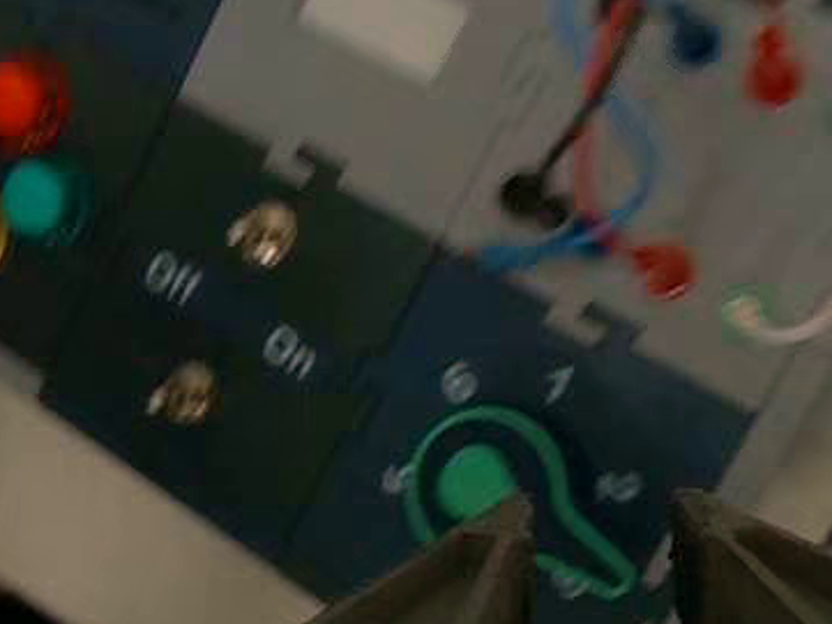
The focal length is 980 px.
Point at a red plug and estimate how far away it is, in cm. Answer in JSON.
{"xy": [775, 74], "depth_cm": 24.9}
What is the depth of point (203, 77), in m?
0.295
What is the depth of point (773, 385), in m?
0.250
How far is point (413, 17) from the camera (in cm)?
27.8
